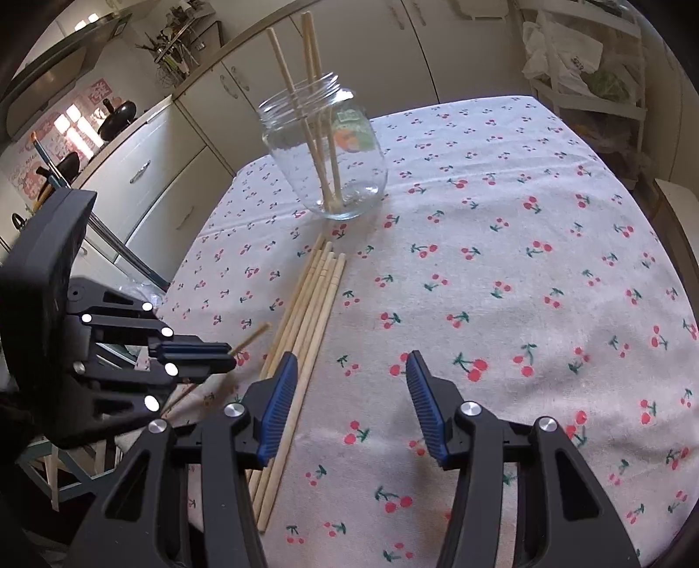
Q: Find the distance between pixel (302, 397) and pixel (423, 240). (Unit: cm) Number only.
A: 12.9
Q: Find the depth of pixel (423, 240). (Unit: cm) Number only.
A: 18.0
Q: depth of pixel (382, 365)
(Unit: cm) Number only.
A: 14.2
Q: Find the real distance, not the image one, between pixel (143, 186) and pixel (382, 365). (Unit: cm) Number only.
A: 124.6
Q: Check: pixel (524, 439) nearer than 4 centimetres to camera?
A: no
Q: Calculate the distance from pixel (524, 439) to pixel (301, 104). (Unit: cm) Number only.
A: 20.8
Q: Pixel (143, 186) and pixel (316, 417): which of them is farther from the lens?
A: pixel (143, 186)
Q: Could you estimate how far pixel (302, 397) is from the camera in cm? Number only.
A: 14.8
